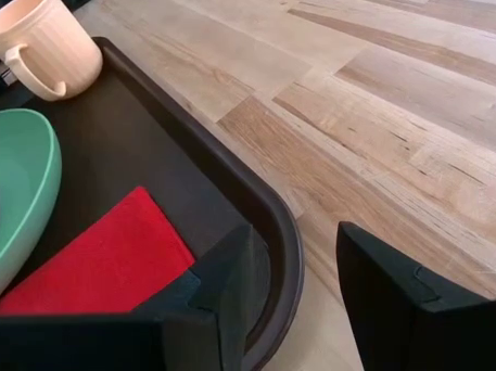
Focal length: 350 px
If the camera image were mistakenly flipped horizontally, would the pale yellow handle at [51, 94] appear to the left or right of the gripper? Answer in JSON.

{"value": "right"}

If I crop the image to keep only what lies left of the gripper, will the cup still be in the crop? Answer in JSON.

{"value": "yes"}

